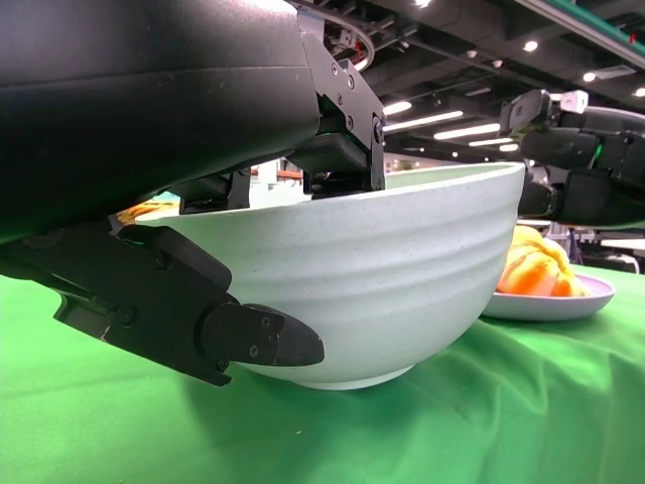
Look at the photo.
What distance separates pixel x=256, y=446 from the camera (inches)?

approximately 6.1 in

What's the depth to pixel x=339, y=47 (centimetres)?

approximately 561.1 cm

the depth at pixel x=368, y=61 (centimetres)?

approximately 570.4 cm

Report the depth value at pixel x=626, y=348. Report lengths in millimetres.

approximately 274 mm

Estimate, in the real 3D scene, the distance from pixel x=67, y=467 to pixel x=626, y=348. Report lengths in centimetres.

approximately 33.3 cm

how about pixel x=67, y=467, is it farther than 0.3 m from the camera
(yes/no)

no

